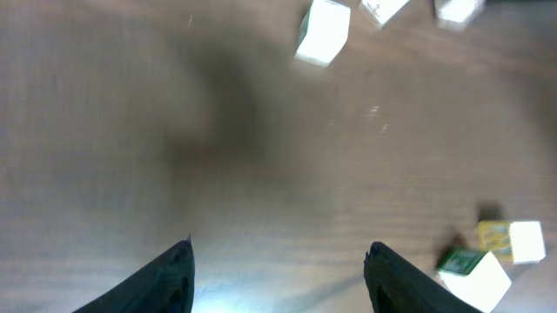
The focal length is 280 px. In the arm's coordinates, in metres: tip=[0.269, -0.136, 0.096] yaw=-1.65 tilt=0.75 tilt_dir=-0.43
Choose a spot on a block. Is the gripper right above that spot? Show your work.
Block: pixel (471, 270)
Going straight down, the gripper lands at: (232, 240)
Offset right in the image ≈ 0.172 m
Offset up in the image ≈ -0.021 m
Image right, in the arm's axes = (cos(yaw), sin(yaw)) = (cos(-1.65), sin(-1.65)) = (-0.079, -0.997)
Image up, in the arm's axes = (-sin(yaw), cos(yaw)) = (0.997, -0.079)
Move = offset right × image right + offset up × image up = 0.172 × (-0.079, -0.997) + (-0.021) × (0.997, -0.079) = (-0.035, -0.170) m
Goal = tip + move = (0.269, -0.136) + (-0.035, -0.170) = (0.234, -0.306) m
Distance to move = √((-0.035)² + (-0.170)²) = 0.174 m
Lined up (within 0.02 m)? 0.174 ≥ 0.02, so no
